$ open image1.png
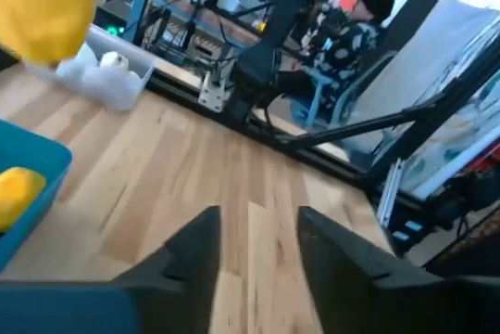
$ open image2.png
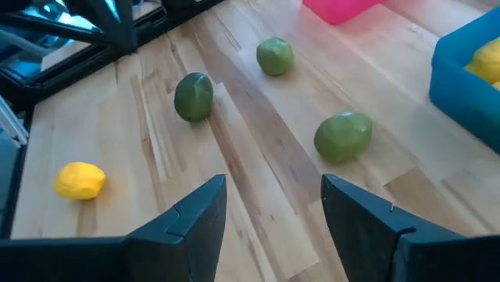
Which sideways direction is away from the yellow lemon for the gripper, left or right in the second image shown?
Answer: right
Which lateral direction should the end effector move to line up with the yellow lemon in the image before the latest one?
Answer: left
